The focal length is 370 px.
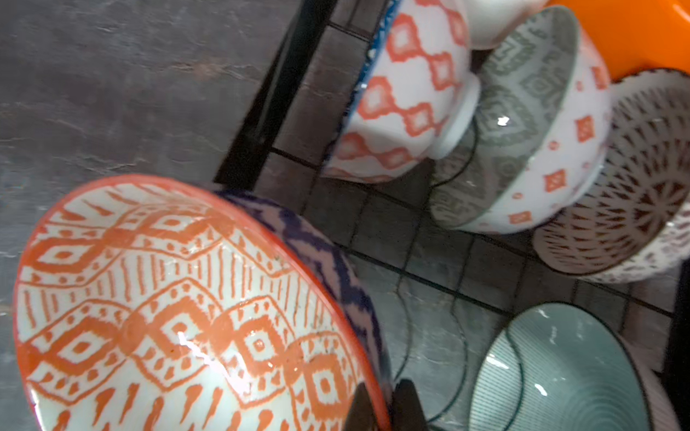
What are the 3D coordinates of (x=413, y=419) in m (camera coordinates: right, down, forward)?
(0.014, 0.038, 0.076)

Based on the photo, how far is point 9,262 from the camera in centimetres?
24.5

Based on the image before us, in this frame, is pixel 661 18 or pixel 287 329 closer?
pixel 287 329

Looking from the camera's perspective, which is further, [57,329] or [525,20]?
[525,20]

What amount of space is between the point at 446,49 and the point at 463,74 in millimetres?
17

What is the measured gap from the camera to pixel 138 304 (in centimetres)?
14.0

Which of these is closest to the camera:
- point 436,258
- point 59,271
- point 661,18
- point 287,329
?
point 59,271

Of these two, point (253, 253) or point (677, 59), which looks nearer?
point (253, 253)

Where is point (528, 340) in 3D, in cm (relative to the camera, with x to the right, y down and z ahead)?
(11.2, 7.0, 21.8)

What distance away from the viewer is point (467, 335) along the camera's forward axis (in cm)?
24.6

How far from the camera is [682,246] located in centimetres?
14.8

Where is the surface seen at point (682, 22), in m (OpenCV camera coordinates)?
(0.170, -0.091, 0.165)

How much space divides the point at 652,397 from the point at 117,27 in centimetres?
35.8

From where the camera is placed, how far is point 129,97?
10.22 inches

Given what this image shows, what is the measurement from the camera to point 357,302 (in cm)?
8.9

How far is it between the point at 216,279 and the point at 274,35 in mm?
190

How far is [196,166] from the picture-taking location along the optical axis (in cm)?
25.5

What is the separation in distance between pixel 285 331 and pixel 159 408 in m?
0.051

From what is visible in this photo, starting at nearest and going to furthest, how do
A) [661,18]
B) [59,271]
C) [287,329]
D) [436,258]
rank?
[59,271] < [287,329] < [661,18] < [436,258]

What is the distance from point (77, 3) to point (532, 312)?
1.173ft

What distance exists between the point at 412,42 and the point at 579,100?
6.9 centimetres

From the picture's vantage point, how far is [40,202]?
25.0 centimetres

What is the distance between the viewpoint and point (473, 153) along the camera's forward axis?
23.7cm
